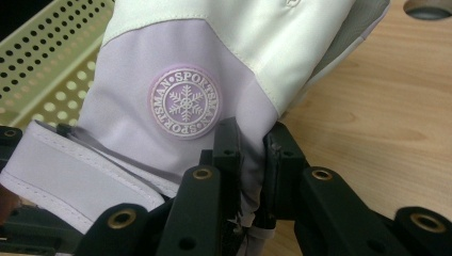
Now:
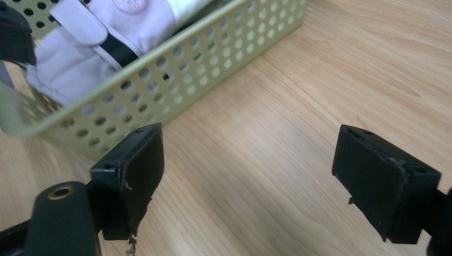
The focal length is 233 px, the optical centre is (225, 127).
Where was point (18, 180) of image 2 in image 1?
out of view
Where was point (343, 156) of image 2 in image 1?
on the gripper
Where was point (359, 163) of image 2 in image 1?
on the gripper
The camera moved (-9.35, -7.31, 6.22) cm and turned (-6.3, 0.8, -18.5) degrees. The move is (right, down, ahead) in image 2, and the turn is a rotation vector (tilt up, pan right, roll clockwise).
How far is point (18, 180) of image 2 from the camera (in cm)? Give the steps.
In image 1: out of view, so can't triangulate
Depth: about 20.8 cm
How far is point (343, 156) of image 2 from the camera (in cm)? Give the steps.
In image 1: it moves with the camera, so can't triangulate
Depth: about 9.2 cm
